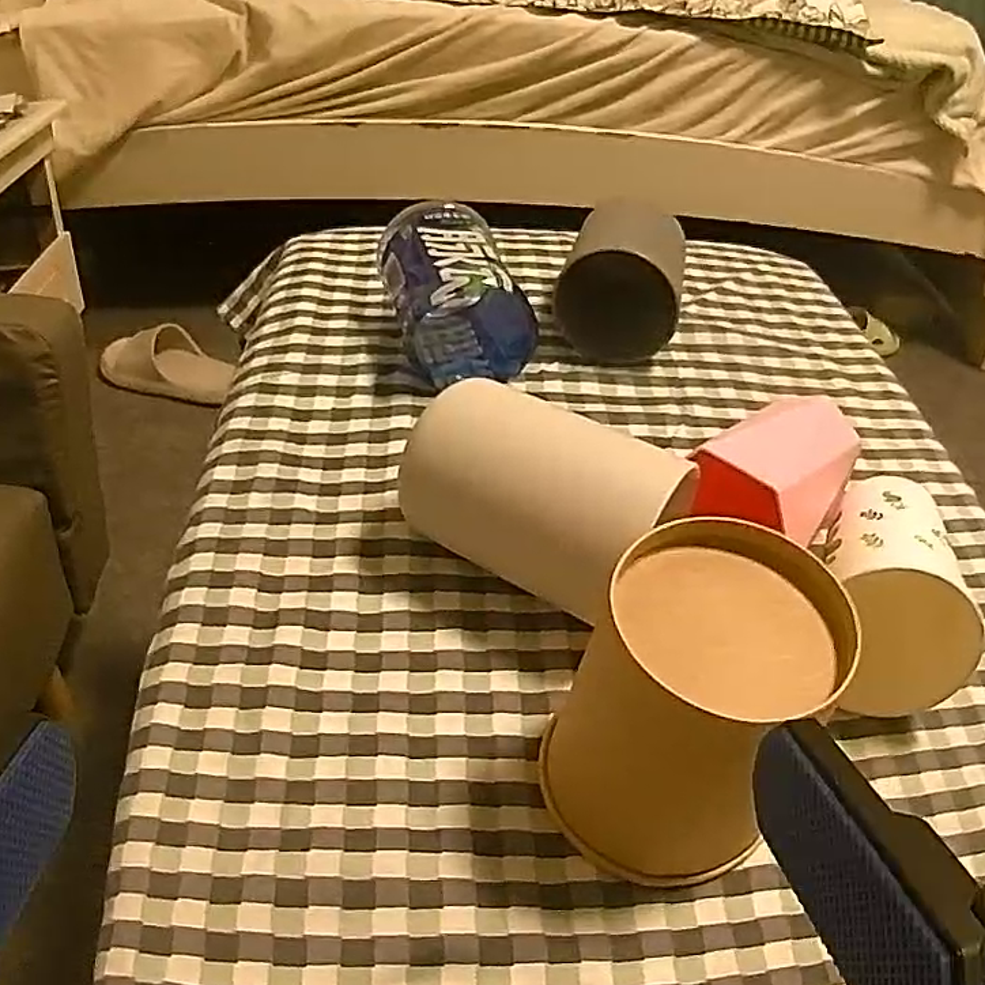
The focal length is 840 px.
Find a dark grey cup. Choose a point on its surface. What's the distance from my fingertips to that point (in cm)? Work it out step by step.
Where the fingertips would meet: pixel (408, 705), depth ≈ 13.1 cm
Dark grey cup: pixel (621, 298), depth ≈ 43.9 cm
Forward = object depth - fingertip depth = 43.9 - 13.1 = 30.8 cm
Right of the fingertips ≈ 11.5 cm
Down from the fingertips ≈ -13.8 cm
Total distance = sqrt(forward^2 + right^2 + down^2) = sqrt(30.8^2 + 11.5^2 + (-13.8)^2) = 35.7 cm
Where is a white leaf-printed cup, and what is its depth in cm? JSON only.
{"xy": [906, 611], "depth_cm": 25.1}
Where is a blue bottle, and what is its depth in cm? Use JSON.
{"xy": [457, 298], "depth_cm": 38.9}
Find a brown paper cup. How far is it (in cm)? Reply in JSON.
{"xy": [682, 713], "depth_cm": 19.2}
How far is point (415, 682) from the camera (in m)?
0.297
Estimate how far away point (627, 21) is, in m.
1.142
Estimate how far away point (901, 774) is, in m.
0.258
